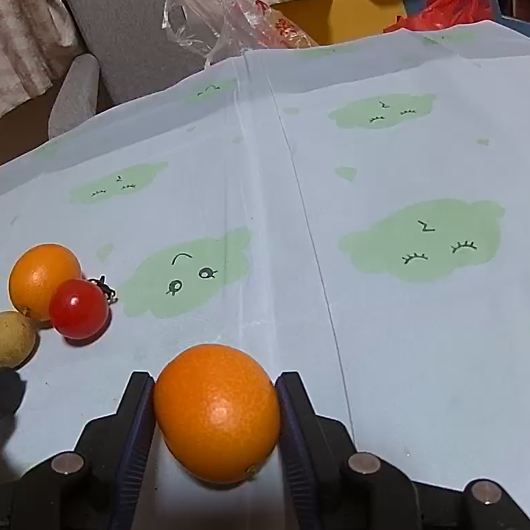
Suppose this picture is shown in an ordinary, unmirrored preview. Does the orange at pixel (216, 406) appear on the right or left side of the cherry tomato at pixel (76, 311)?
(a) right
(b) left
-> a
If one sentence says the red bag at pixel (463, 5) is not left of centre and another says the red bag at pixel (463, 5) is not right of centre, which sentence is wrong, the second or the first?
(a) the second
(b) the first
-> a
